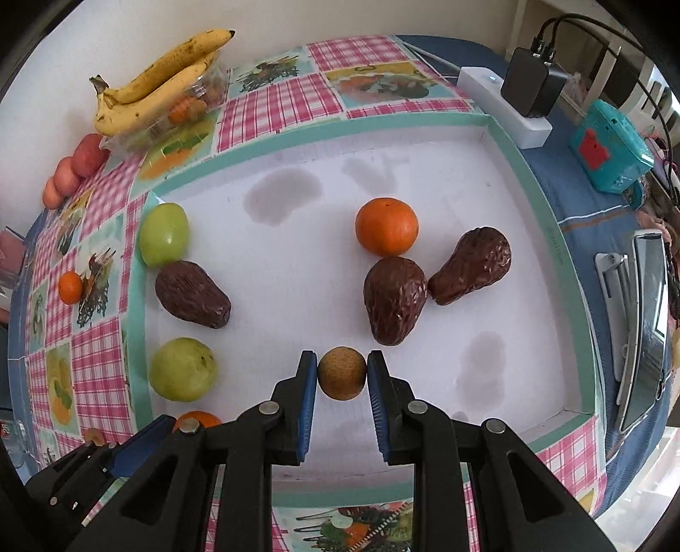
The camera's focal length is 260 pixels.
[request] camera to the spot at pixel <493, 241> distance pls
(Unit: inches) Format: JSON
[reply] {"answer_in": 4.7}
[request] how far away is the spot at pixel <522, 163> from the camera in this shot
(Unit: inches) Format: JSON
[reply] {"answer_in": 5.3}
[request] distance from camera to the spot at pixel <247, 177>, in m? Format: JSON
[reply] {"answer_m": 0.185}
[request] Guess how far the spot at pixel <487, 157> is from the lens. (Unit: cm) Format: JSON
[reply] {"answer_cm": 16.6}
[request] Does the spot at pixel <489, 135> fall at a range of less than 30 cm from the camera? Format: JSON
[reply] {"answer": true}
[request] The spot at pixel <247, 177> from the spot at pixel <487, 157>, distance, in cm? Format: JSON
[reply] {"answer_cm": 19.5}
